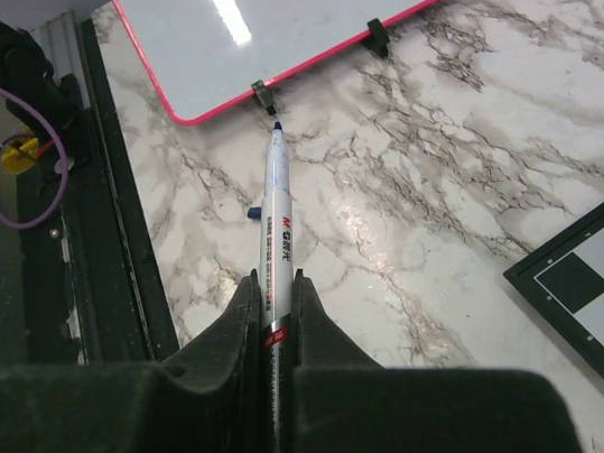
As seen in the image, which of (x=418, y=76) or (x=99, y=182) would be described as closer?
(x=418, y=76)

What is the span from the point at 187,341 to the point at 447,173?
0.288 meters

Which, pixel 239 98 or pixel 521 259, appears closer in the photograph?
pixel 521 259

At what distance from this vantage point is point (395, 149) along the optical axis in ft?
1.448

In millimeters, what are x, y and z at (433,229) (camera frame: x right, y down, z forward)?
(116, 3, 390)

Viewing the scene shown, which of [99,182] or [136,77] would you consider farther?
[136,77]

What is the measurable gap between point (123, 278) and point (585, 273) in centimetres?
42.1

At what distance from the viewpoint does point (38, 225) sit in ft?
1.744

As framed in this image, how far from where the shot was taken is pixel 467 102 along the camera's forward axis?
443 millimetres

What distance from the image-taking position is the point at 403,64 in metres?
0.492

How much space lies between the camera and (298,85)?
523 mm

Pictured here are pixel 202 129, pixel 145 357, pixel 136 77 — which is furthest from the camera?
pixel 136 77

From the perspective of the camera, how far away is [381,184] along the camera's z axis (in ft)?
1.399

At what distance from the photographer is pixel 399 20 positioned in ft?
1.603

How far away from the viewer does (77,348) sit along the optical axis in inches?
16.99

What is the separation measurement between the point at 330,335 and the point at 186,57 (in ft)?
1.528

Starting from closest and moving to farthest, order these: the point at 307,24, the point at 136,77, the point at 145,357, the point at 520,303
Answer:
the point at 520,303
the point at 145,357
the point at 307,24
the point at 136,77

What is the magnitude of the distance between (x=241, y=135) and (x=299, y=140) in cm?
7.4

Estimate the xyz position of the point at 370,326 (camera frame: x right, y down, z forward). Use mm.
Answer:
(57, 83, 365)

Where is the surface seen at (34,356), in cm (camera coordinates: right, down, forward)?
(-27.4, 13.2, 44.2)

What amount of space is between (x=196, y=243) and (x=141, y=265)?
0.221 ft

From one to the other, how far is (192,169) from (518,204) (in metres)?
0.341

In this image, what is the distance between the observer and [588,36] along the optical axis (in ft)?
1.446
